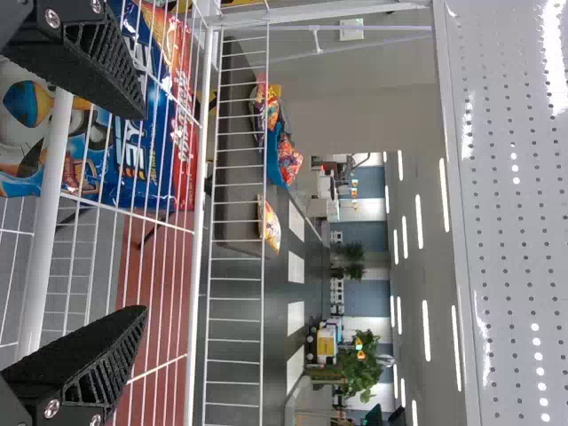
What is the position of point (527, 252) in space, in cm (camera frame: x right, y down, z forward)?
(28.1, 4.9, 40.6)

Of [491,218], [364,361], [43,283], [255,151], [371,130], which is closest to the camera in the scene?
[43,283]

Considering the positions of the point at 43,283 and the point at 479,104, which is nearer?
the point at 43,283

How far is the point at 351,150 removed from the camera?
2.27m

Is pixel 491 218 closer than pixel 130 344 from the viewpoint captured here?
No

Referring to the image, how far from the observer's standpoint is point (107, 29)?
123 millimetres

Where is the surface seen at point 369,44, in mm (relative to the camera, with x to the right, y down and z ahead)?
(371, -757, 1580)

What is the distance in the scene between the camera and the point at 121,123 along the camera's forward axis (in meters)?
0.43

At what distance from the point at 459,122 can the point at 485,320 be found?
0.818 feet

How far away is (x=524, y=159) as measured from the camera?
43.0 centimetres

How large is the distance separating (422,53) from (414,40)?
7.0 centimetres

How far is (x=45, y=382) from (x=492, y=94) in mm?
531

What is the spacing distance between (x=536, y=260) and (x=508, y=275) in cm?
3.6

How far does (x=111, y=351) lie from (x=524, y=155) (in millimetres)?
485

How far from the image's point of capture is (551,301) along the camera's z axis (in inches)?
15.39

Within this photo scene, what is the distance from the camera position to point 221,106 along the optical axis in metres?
1.20

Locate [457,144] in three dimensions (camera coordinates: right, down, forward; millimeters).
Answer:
(220, -87, 451)

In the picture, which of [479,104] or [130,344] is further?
[479,104]

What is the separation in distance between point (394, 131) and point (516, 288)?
176.3 cm

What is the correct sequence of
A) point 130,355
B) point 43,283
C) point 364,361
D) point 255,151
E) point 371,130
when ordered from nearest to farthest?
point 130,355
point 43,283
point 255,151
point 371,130
point 364,361

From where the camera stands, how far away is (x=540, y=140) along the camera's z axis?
0.43m

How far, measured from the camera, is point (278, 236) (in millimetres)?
1542

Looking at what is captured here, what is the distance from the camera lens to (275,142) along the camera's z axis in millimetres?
1572
